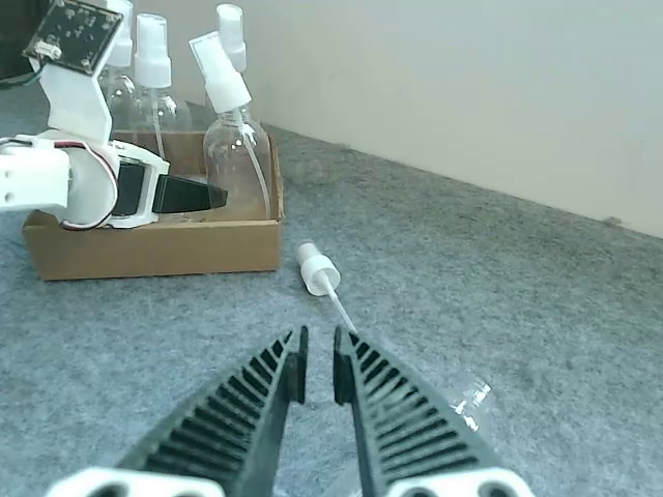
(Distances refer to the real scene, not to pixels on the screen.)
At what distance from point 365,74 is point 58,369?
35.8cm

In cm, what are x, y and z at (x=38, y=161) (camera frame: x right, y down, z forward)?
(-14.2, -4.1, 21.8)

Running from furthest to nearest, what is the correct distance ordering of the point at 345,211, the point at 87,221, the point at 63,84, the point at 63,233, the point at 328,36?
the point at 328,36 → the point at 345,211 → the point at 63,233 → the point at 87,221 → the point at 63,84

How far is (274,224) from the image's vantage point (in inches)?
11.79

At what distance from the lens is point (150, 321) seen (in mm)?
278

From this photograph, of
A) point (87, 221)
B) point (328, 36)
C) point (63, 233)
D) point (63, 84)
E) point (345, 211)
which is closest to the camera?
point (63, 84)

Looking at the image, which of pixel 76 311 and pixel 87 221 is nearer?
pixel 87 221

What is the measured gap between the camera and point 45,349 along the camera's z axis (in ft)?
0.837

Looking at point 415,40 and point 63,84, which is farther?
point 415,40

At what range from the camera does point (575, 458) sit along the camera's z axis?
22.7 cm

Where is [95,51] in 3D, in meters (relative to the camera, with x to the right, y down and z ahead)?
(-0.116, -0.093, 0.220)

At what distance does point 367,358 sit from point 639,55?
36.3cm

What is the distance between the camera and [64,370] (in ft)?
0.805

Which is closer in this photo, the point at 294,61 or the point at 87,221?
the point at 87,221

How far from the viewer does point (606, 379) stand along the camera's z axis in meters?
0.269

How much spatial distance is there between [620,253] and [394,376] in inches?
13.56

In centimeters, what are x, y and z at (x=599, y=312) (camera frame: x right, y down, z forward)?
(17.3, 4.3, 31.7)

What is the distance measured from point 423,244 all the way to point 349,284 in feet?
0.260

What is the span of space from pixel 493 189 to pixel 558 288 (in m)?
0.146

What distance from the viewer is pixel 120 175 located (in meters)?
0.261

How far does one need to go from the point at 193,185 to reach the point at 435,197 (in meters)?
0.221

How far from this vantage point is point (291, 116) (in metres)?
0.522

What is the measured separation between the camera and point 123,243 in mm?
288
